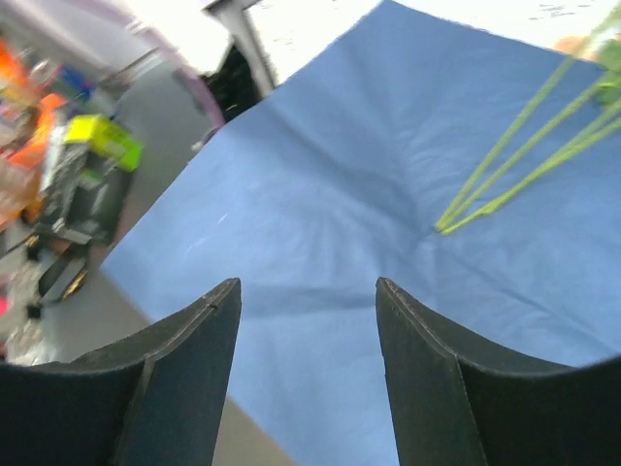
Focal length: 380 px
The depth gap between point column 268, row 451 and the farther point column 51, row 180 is 12.0 centimeters.
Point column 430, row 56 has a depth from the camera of 49.2 centimeters.
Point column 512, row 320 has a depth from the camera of 37.7 centimeters.
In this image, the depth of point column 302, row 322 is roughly 41.0 centimeters.
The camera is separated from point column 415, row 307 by 11.0 centimeters.
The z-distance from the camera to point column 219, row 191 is 40.5 centimeters.
